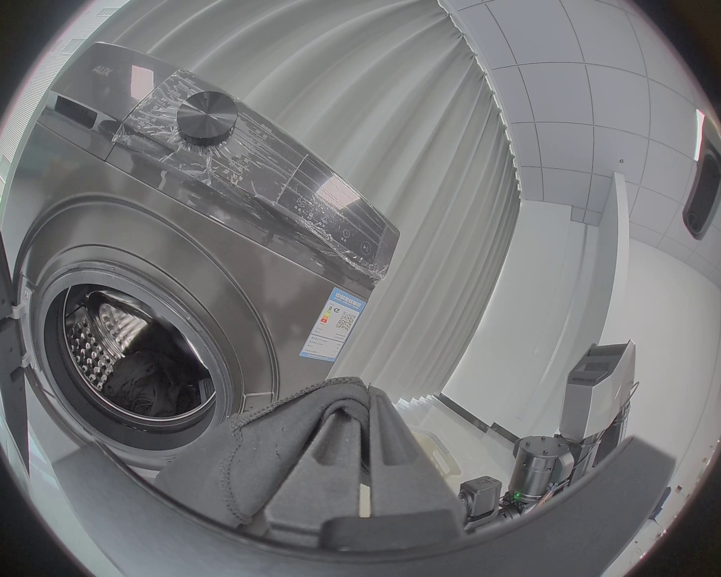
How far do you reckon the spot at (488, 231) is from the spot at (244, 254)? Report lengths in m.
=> 1.91
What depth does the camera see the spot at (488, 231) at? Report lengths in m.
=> 1.53
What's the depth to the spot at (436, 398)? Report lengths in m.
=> 2.13
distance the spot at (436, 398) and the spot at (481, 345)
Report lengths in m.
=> 0.85
